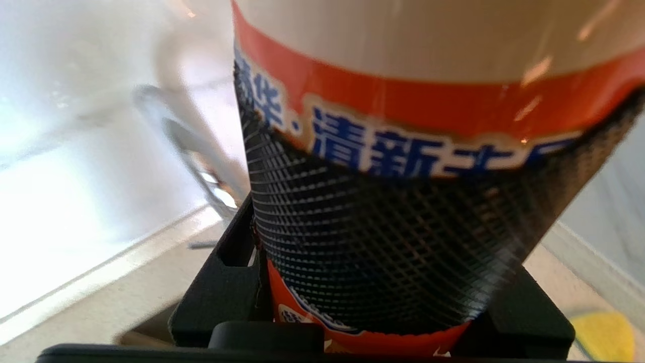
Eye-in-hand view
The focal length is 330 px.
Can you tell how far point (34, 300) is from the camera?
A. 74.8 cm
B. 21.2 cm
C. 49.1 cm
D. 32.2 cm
C.
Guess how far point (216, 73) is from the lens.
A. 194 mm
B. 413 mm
B.
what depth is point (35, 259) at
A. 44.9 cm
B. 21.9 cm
A.
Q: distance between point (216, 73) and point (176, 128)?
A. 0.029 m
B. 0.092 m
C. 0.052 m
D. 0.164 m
B.
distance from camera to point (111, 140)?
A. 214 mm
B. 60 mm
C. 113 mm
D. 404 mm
D.
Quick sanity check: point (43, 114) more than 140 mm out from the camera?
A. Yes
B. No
A.
